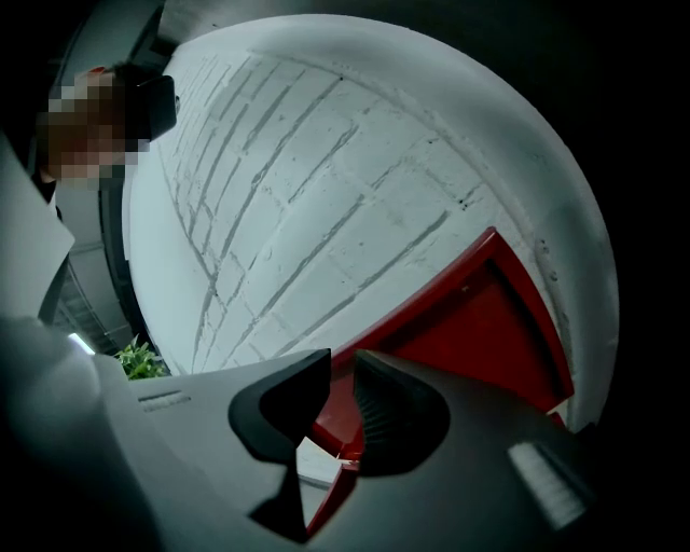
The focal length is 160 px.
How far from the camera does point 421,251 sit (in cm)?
14.4

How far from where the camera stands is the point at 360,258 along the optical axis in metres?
0.17

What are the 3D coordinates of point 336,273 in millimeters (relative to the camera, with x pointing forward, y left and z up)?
(179, 10, 2)

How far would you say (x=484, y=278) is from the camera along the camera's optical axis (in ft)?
0.42

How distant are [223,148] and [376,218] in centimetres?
28.9

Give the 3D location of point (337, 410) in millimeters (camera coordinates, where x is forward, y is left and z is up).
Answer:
(243, 14, -244)

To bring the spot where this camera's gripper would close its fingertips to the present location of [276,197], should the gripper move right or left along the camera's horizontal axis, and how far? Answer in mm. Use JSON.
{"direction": "left", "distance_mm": 78}

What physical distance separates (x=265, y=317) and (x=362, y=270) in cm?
17.8

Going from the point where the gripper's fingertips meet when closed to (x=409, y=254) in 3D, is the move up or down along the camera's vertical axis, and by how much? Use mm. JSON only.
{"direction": "up", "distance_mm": 72}

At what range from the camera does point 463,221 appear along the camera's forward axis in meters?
0.12

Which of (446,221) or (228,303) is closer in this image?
(446,221)

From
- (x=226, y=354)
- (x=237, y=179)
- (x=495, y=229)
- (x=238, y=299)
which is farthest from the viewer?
(x=226, y=354)

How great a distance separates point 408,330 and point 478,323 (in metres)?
0.08

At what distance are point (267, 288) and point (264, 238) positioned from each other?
0.07 m

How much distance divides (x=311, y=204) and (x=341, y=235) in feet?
0.16

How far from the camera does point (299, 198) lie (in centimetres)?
17.1

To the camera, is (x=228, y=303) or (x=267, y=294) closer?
(x=267, y=294)

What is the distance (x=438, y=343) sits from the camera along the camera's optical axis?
0.515ft

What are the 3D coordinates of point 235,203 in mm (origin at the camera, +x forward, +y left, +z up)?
(207, 167, 108)

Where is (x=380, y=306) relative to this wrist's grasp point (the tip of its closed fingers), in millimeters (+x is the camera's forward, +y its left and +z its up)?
(65, -44, 18)

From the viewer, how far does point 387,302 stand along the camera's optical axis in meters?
0.17

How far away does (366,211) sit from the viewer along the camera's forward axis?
152mm

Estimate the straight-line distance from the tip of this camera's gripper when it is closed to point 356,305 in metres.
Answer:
0.08

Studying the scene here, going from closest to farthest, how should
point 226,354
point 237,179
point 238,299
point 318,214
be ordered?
point 318,214
point 237,179
point 238,299
point 226,354

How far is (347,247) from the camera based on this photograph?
16.7 centimetres

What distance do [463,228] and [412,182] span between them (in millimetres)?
61
